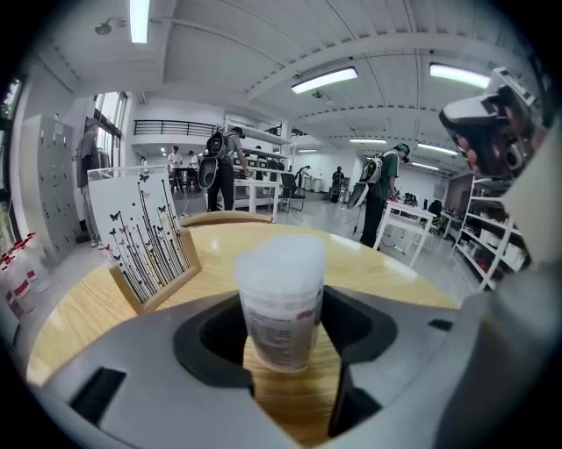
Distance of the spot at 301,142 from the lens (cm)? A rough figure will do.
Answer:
approx. 513 centimeters
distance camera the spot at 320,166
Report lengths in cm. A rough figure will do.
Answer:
approx. 521 centimeters
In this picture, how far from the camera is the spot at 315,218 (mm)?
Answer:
approx. 3103 millimeters
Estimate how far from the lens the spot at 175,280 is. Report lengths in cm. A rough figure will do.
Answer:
approx. 13 centimeters
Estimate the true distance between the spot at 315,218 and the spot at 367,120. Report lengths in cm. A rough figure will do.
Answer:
approx. 331 centimeters
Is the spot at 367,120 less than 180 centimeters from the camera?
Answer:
no
